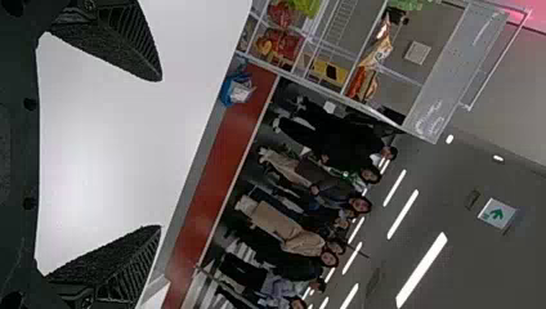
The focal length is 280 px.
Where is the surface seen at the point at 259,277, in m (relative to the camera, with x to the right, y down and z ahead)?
(-0.237, 2.140, 4.787)

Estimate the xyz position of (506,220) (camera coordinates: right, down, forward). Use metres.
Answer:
(2.202, 0.637, 2.601)

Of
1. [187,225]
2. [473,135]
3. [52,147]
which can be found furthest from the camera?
[187,225]

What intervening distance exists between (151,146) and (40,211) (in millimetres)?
174

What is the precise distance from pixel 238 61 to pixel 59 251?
6.493ft

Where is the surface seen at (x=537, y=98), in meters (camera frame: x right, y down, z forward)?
(1.609, -0.334, 1.681)

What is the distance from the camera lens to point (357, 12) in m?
1.973

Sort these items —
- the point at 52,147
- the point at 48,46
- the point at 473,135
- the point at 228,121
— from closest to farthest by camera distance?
the point at 48,46
the point at 52,147
the point at 473,135
the point at 228,121

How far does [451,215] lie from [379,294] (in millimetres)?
2061

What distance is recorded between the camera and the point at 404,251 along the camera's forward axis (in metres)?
4.855

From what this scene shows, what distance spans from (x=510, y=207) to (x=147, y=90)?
3306mm

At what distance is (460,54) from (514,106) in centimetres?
66.4

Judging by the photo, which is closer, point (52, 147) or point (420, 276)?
point (52, 147)

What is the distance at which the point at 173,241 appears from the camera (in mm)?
2780

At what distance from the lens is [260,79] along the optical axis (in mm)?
2819

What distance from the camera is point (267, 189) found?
5065mm

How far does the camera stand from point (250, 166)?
3792mm

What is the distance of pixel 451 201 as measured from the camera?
13.579ft

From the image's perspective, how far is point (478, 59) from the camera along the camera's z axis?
139.0 centimetres

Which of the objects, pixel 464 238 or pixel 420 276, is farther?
pixel 420 276

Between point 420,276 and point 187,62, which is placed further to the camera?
point 420,276

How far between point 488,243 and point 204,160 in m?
2.982

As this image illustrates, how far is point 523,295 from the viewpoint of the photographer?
2.143 meters
